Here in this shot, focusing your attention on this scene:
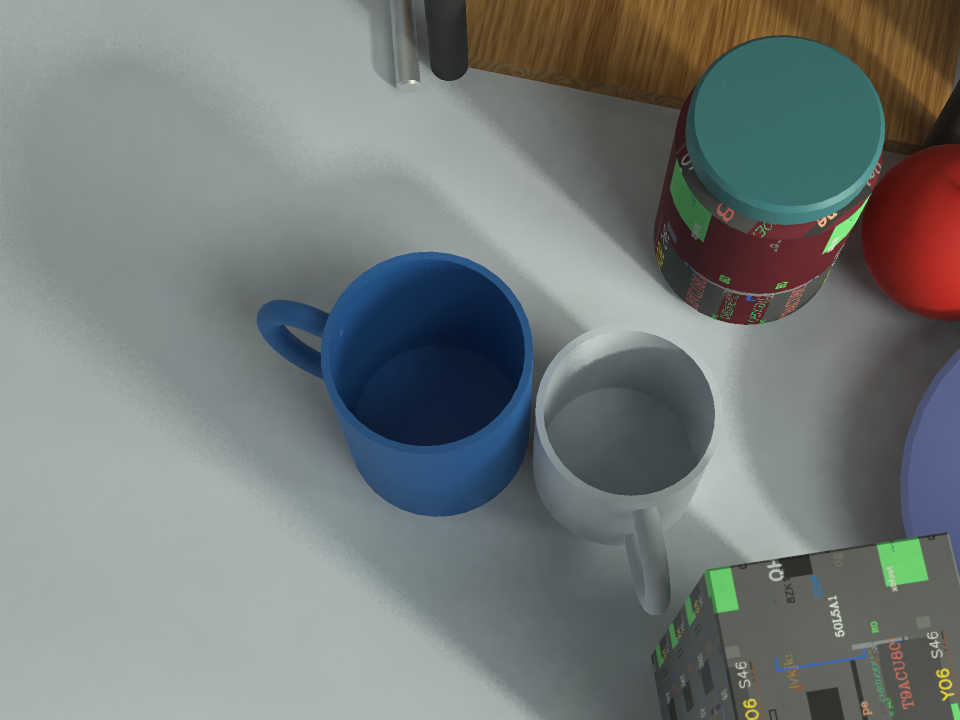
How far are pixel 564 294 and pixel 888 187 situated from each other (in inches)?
5.72

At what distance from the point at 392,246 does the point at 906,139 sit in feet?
0.77

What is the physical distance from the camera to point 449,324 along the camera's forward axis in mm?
685

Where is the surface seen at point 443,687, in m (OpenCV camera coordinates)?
(-0.015, 0.134, 0.673)

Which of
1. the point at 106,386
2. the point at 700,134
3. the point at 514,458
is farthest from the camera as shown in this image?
the point at 106,386

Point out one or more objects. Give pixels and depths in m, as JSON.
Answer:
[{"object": "jar", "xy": [767, 178], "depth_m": 0.602}]

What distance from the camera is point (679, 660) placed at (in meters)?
0.58

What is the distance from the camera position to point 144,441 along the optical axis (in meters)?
0.71

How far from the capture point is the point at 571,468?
69.5 centimetres

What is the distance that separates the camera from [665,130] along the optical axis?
74.6cm

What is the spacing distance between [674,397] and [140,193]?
0.845 feet

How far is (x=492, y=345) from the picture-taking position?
0.69 metres

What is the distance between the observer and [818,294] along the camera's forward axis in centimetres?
72.1

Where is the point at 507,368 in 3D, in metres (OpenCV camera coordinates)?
(0.012, 0.004, 0.693)

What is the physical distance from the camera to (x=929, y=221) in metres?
0.66

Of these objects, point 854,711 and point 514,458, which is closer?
point 854,711

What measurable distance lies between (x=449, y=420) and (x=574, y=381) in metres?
0.06

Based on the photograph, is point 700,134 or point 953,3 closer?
point 700,134
